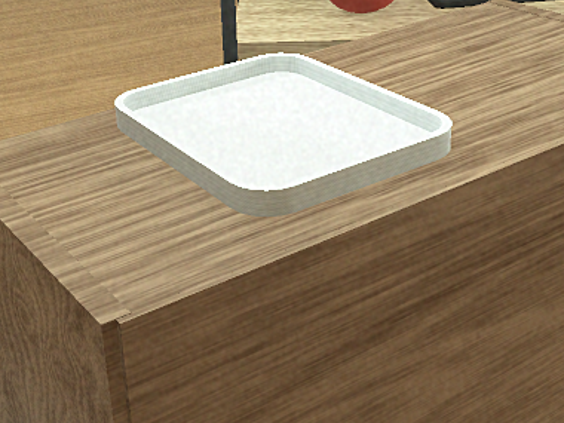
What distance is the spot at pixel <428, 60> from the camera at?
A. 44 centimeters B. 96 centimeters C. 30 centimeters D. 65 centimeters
D.

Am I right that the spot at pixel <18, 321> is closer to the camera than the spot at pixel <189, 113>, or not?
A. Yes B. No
A.

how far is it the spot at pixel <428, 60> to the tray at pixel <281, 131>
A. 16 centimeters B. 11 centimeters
A.

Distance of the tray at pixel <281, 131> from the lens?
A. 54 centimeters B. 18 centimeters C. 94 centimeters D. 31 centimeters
A.

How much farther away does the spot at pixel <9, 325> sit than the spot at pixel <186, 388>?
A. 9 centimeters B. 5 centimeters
A.

